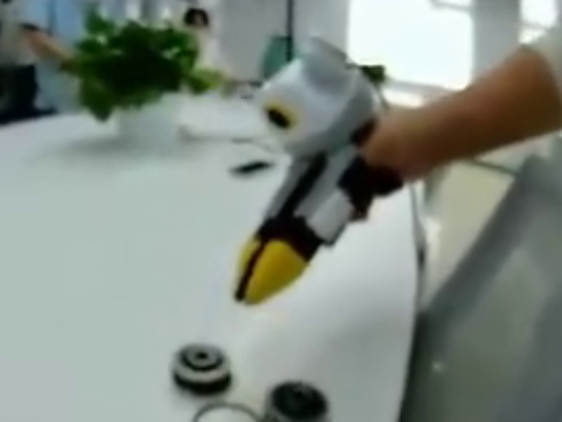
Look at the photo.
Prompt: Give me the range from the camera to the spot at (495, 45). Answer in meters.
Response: about 4.533m

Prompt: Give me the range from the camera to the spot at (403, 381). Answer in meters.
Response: about 0.326m

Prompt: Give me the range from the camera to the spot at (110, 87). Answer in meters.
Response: about 0.859m

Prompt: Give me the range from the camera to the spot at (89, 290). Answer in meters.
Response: about 0.379m

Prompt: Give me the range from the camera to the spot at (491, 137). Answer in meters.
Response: about 0.354m

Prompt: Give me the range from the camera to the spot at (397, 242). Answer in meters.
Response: about 0.592m

